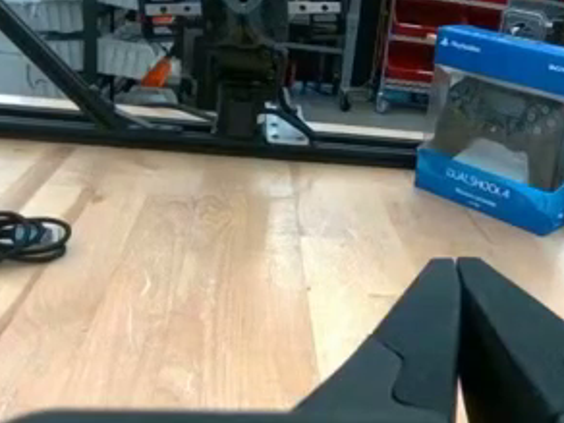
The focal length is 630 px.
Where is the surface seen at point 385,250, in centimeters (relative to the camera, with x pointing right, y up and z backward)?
(9.0, -3.3, -53.6)

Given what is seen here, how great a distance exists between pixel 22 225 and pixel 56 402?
0.18 meters

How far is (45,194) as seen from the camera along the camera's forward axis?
1.942 ft

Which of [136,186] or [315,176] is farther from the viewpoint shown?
[315,176]

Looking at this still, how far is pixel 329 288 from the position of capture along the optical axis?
473mm

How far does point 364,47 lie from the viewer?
3.42 m

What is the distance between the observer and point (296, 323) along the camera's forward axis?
1.402 ft

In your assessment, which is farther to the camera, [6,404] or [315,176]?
[315,176]

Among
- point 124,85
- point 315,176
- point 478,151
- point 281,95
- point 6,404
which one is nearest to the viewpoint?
point 6,404

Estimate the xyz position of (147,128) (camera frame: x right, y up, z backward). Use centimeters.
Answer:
(-14.3, 9.2, -71.8)

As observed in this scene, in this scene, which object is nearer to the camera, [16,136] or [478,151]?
[478,151]

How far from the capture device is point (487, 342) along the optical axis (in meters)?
0.08

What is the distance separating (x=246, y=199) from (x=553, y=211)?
11.76 inches

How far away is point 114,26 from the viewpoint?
2.42m

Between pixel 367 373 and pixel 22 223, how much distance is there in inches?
18.49

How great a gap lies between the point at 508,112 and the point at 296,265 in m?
0.26

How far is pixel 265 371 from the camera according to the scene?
0.38 meters

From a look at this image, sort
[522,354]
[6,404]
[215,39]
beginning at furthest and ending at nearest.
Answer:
[215,39] → [6,404] → [522,354]

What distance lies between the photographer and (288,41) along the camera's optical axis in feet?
1.91

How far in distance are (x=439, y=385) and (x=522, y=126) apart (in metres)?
0.57

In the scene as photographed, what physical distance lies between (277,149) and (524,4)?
8.106 feet

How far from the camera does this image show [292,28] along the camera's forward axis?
1.931 feet

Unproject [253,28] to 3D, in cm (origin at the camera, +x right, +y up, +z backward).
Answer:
(-2.3, 16.0, -55.1)
